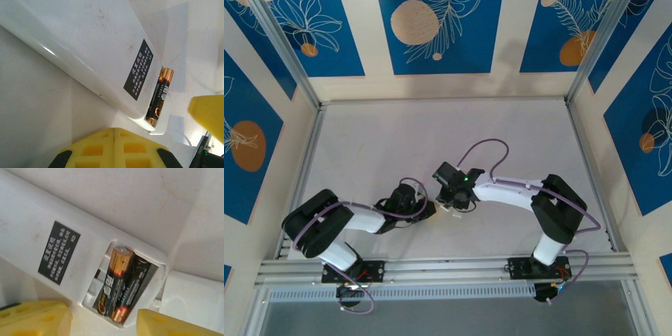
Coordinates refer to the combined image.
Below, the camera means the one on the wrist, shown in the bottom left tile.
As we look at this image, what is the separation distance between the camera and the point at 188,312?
0.120m

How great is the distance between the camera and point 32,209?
11.5cm

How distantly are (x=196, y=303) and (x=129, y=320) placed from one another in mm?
39

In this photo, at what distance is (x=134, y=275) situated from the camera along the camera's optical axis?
11.3cm

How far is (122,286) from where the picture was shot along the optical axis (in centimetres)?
11.5

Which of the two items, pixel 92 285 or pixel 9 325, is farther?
pixel 92 285

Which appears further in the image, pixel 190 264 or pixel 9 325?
pixel 190 264

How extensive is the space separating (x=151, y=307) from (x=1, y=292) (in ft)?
0.407

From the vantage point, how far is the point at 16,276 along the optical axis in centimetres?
15.7

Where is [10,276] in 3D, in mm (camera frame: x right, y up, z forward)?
(-82, -20, 159)

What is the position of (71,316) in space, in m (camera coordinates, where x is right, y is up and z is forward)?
(-0.029, -0.046, 0.145)

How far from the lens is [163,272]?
0.112 meters

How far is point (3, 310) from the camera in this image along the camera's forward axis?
0.143 meters

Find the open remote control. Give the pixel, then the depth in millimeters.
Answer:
[24, 231], 120 millimeters

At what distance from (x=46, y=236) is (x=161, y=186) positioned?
71 mm

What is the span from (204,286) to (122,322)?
0.169 feet

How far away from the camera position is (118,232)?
0.112m
